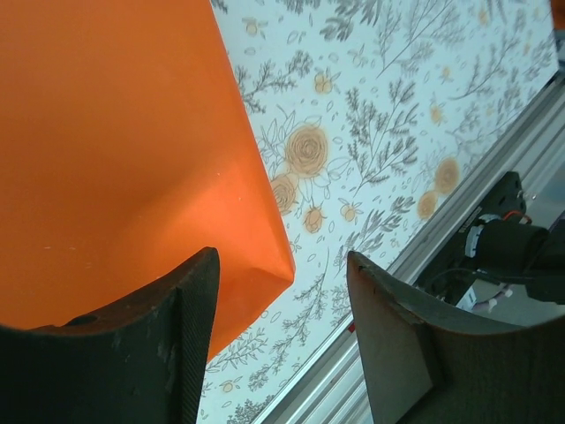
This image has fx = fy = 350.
Prompt: What's the range from the camera to the point at column 100, row 122? Use a full sentence.
Response: The point at column 100, row 122 has a depth from the camera of 7.2 in.

Prompt: Is the point at column 166, row 359 at a shallower depth than the point at column 152, row 128? Reply YES or NO.
Response: YES

Prompt: How far does the camera sit from the point at column 539, row 49? Use a full sentence.
Response: The camera is separated from the point at column 539, row 49 by 16.3 in.

Prompt: So how far away from us is the point at column 72, row 40 in this picture? Use a full sentence.
Response: Seen from the camera, the point at column 72, row 40 lies at a depth of 6.8 in.

Prompt: does the camera sit more than 30 in from the point at column 447, row 189
Reply YES or NO.
Response: NO

Prompt: Range to the point at column 202, row 98? Use a full sentence.
Response: In camera coordinates, the point at column 202, row 98 has a depth of 8.3 in.

Prompt: How far off is the point at column 152, row 128 from the point at column 202, row 98? Use a full sentence.
Response: The distance of the point at column 202, row 98 from the point at column 152, row 128 is about 1.4 in.

